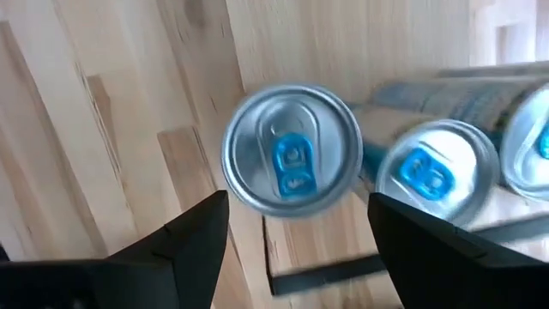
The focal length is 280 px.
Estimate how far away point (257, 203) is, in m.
0.106
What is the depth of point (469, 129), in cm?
11.0
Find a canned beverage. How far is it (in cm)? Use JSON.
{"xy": [498, 103], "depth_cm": 11.8}
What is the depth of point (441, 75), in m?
0.237
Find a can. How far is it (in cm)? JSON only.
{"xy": [292, 146], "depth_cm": 10.2}
